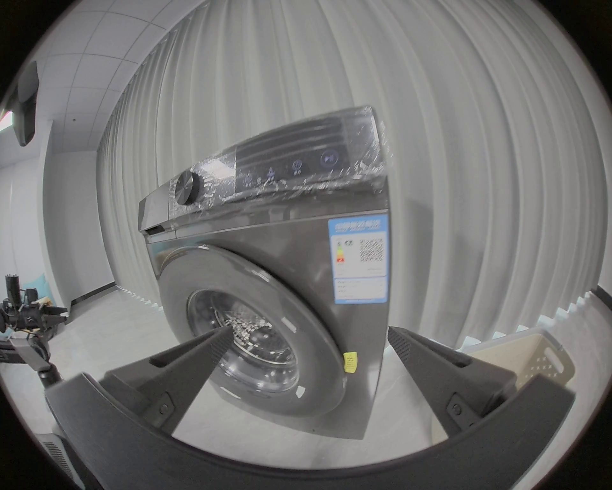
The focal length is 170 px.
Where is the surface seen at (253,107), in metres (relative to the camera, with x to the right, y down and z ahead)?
(-0.236, -0.619, 0.595)

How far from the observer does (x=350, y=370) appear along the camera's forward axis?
0.781ft

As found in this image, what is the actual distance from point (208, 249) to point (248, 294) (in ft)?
0.334

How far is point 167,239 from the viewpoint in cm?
29.9

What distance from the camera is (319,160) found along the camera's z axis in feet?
0.555

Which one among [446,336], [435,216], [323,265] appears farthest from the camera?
[446,336]

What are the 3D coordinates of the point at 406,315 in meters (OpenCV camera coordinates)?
(0.445, 0.312, 0.631)

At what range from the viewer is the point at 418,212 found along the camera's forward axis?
51.7cm

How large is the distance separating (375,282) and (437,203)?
1.632 feet

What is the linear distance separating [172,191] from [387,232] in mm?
374

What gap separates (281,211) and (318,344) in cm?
21.6

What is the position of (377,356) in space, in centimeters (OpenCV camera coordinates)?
(11.1, 17.4, 21.7)

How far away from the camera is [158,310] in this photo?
130.9cm

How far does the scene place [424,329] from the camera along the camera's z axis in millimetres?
595

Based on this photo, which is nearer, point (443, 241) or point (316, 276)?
point (316, 276)

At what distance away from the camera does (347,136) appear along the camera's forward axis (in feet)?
0.517

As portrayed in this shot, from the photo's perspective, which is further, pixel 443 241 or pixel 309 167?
pixel 443 241

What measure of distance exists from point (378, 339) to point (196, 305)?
39.3cm

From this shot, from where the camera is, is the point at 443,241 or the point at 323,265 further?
the point at 443,241

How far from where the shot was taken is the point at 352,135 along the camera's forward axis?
156mm

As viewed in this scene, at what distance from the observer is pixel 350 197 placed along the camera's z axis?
0.175 m

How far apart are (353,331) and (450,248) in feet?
1.916

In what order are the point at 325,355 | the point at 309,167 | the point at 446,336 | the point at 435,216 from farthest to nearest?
1. the point at 446,336
2. the point at 435,216
3. the point at 325,355
4. the point at 309,167
